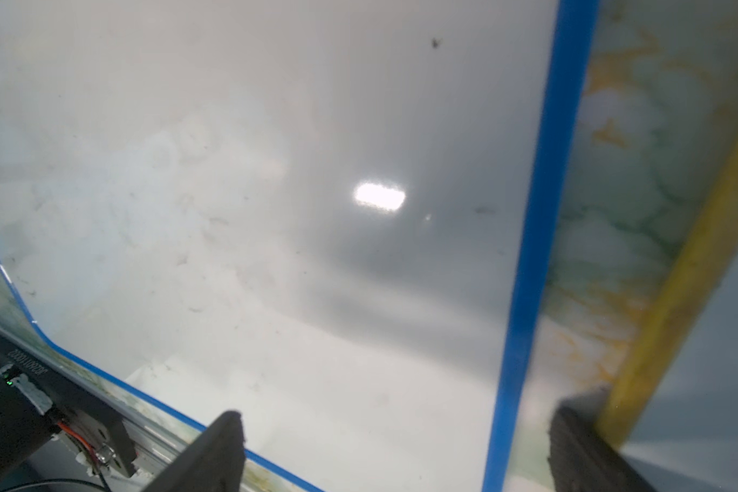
Q1. Ignoring left-right and up-down, how far ahead of the fingers along the tool axis is the whiteboard at pixel 236,102? I need it in m. Roughly is fine. Digits only.
A1. 0.03

Q2. Which way should I jog the tool to line it up with the whiteboard at pixel 236,102, left or right?
A2. left

Q3. Tell me whether the hand should shift up or down, as the wrist camera sees it, to point at the whiteboard at pixel 236,102.
A3. up

